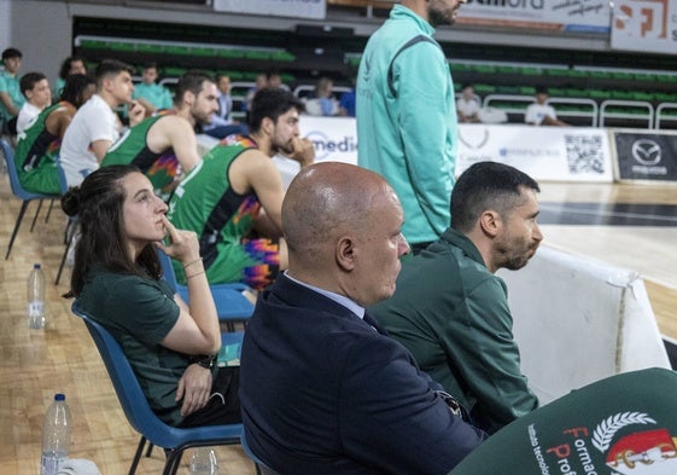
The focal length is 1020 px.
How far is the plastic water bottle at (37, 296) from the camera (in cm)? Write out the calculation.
Edge pixels: (36, 263), (36, 329)
Actual span ≈ 38.6 cm
Span in pixels = 329 − 263 = 66 px
Depth = focal length × actual span / span in pixels = 1020 × 38.6 / 66 = 596.5 cm
